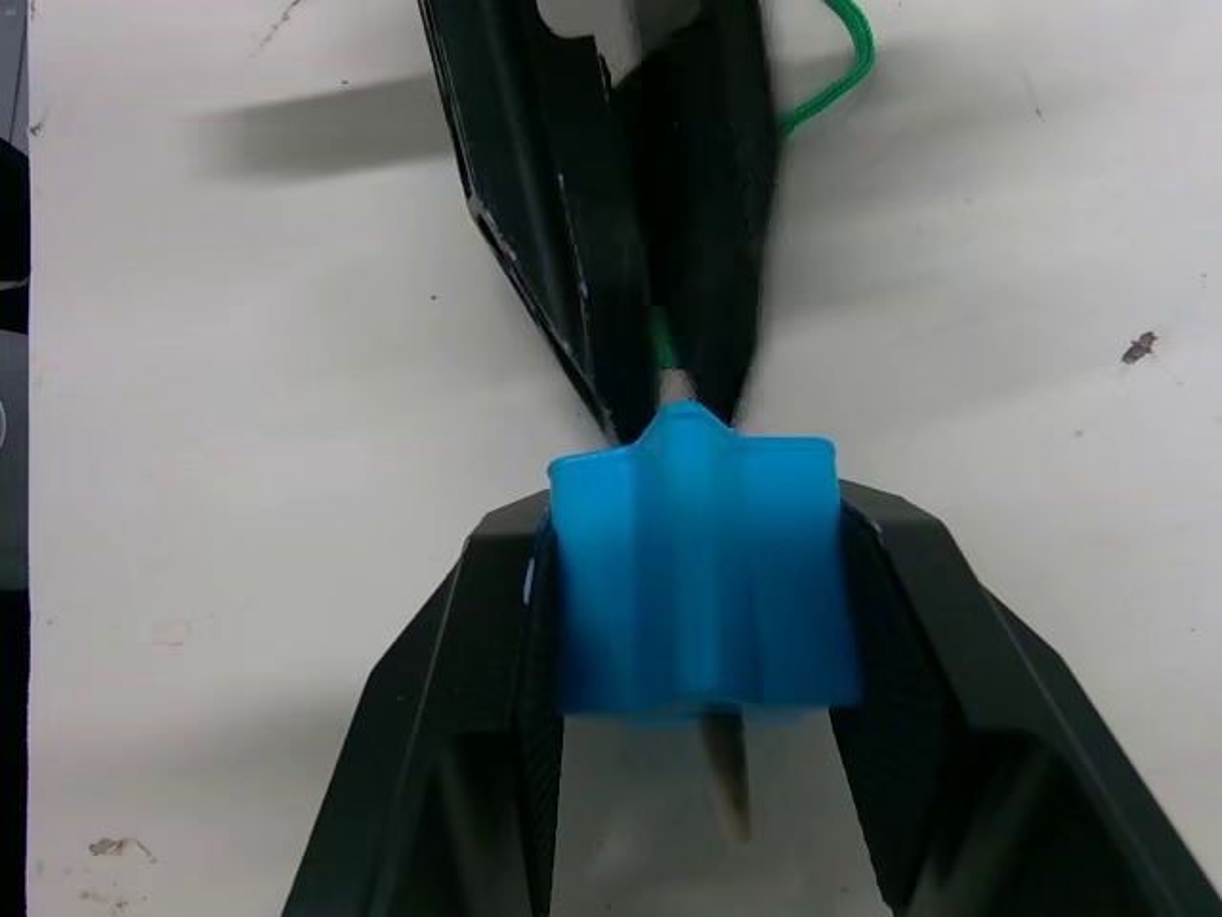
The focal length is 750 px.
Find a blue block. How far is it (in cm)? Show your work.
Position in the image: (701, 575)
Edges: (685, 398), (712, 710)
Apparent span = sqrt((712 - 685)^2 + (710 - 398)^2) = 313 px
Physical span ≈ 3.1 cm
Distance from the camera = focal length * physical span / apparent span = 750 * 3.1 / 313 = 7.4 cm
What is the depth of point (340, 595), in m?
0.100
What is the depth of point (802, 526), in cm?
7.9
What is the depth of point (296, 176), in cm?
12.3
